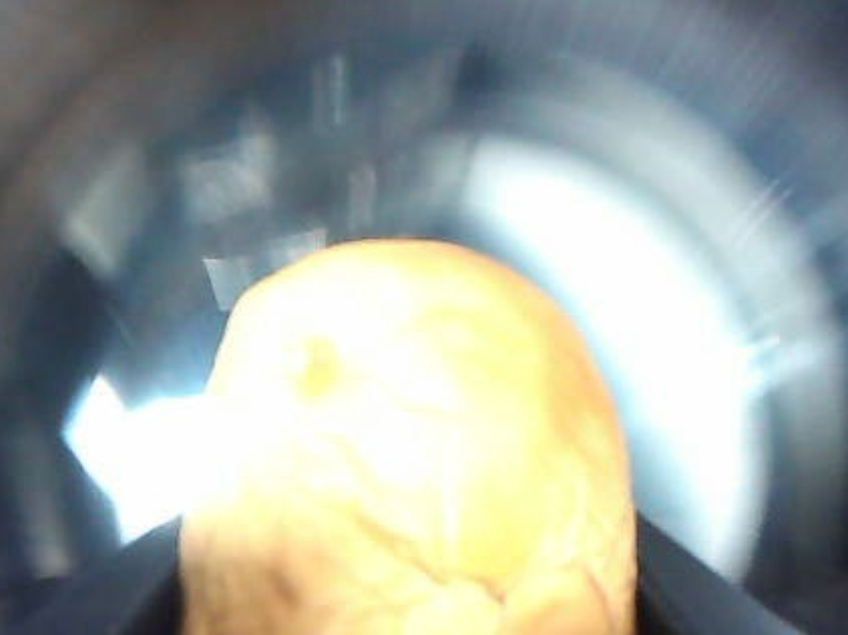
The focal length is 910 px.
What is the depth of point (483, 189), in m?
0.173
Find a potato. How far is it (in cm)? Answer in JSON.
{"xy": [408, 521], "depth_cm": 7.9}
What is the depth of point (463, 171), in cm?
17.1
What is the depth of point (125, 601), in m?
0.083
